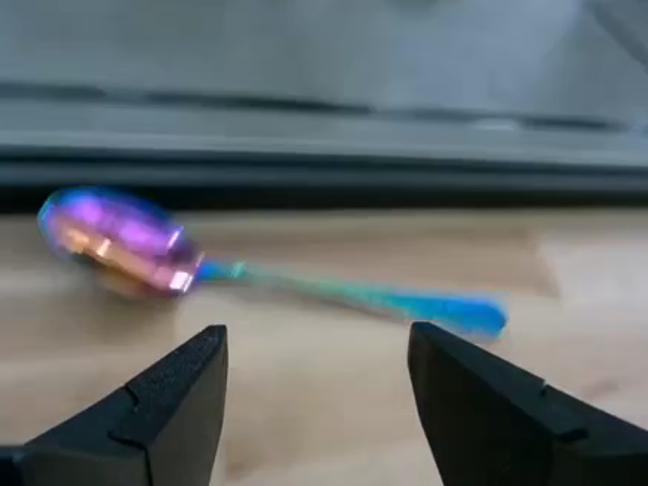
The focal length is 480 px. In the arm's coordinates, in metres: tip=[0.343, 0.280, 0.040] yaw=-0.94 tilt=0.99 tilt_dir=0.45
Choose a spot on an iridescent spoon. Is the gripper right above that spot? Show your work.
Iridescent spoon: at (106, 230)
Going straight down, the gripper lands at: (268, 414)
Gap right in the picture ≈ -0.057 m
Gap up in the picture ≈ 0.047 m
Picture right, in the arm's axes = (cos(yaw), sin(yaw)) = (cos(-0.94), sin(-0.94)) = (0.590, -0.808)
Picture up, in the arm's axes = (-sin(yaw), cos(yaw)) = (0.808, 0.590)
Move = gap right · picture right + gap up · picture up = -0.057 · (0.590, -0.808) + 0.047 · (0.808, 0.590) = (0.004, 0.074) m
New position = tip + move = (0.343, 0.280) + (0.004, 0.074) = (0.347, 0.354) m
Length of the move = √(0.004² + 0.074²) = 0.074 m
Lined up (within 0.02 m)? 0.074 ≥ 0.02, so no
